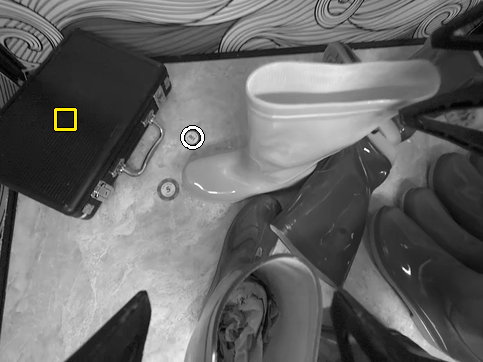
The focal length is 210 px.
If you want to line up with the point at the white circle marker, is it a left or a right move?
Left
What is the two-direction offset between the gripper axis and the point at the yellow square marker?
Left: 30.3 centimeters, up: 0.2 centimeters
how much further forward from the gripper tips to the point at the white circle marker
36.5 centimeters
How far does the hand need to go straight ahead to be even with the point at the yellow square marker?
30.8 centimeters
